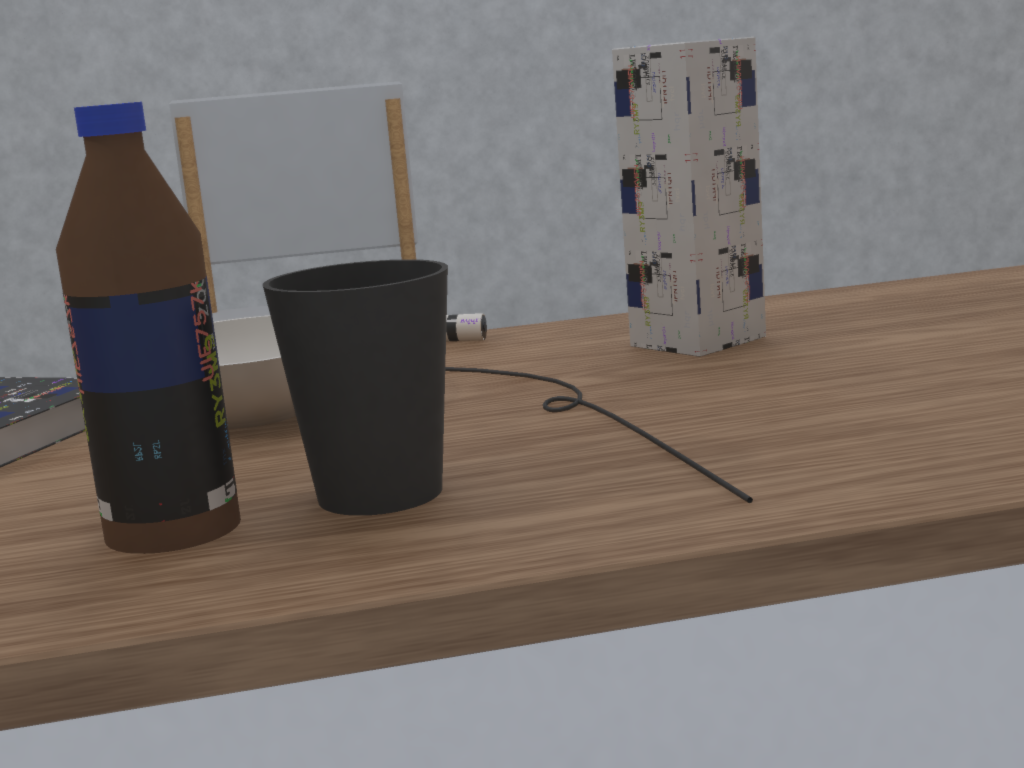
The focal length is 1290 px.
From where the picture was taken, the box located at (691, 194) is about eighty-seven centimetres away.
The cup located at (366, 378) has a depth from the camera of sixty centimetres.
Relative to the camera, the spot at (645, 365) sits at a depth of eighty-nine centimetres.
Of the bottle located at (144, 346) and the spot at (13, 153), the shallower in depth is the bottle located at (144, 346).
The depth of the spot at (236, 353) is ninety centimetres.
